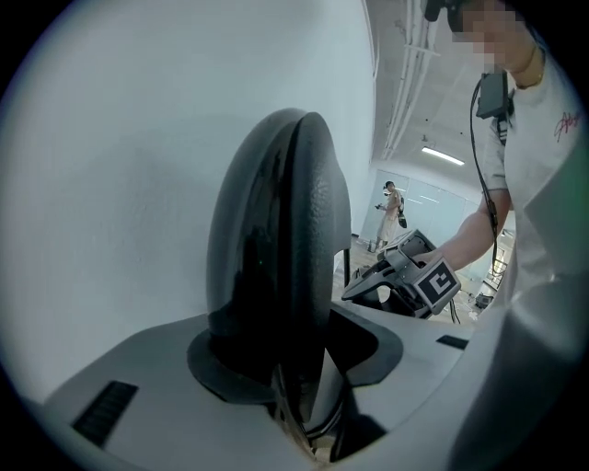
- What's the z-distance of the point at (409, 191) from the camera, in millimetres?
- 3294 millimetres
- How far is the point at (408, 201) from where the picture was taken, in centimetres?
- 335.3 centimetres
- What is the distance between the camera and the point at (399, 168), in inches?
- 130.6 inches
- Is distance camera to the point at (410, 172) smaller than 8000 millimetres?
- yes
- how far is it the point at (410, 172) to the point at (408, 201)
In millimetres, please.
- 895 millimetres
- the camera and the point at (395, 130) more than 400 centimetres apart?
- no
